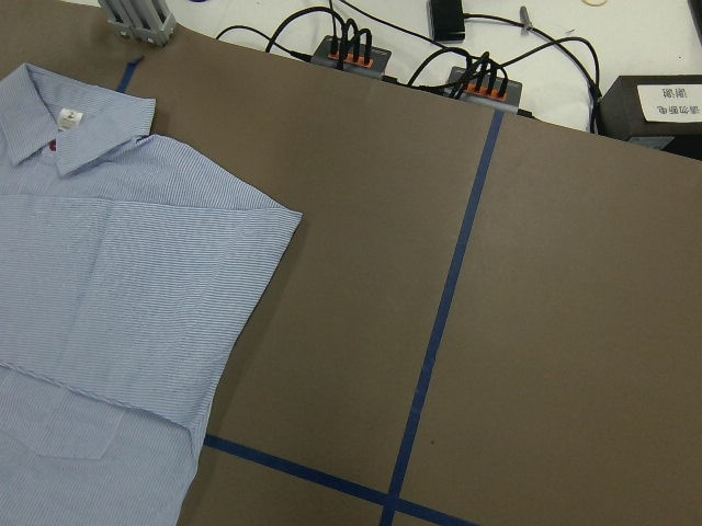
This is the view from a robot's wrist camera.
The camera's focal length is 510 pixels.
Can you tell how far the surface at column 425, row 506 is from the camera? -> 42.5 cm
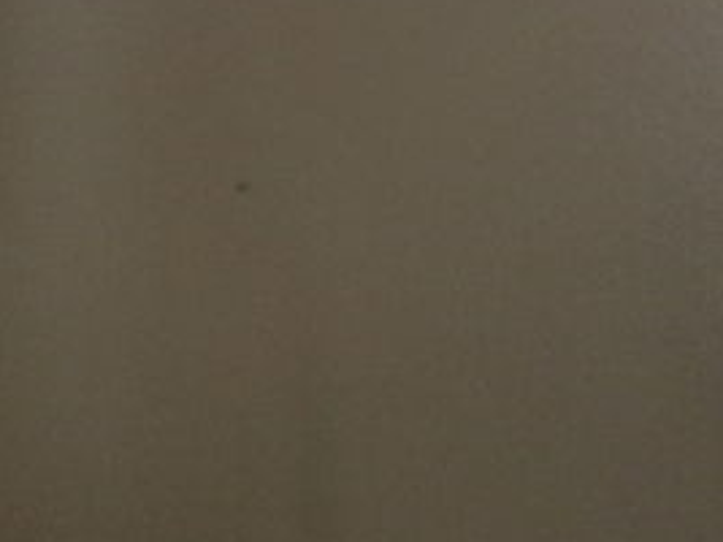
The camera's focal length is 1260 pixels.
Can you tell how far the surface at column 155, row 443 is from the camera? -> 29.3 cm
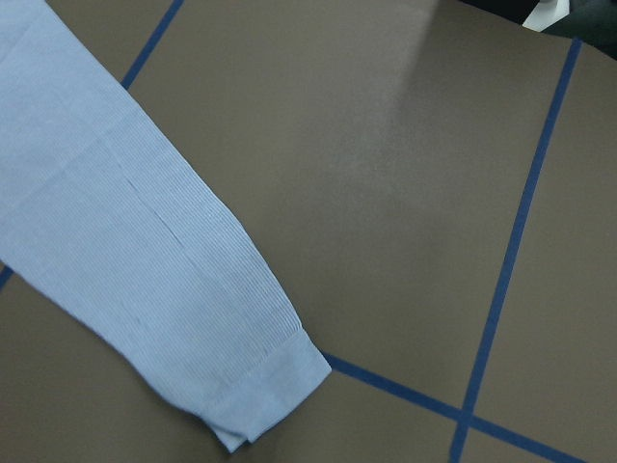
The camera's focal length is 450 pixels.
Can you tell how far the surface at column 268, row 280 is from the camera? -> 38.4 cm
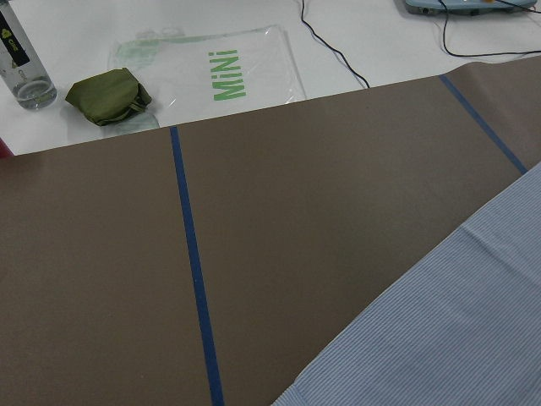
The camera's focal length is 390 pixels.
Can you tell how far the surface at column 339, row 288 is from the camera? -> 38.7 cm
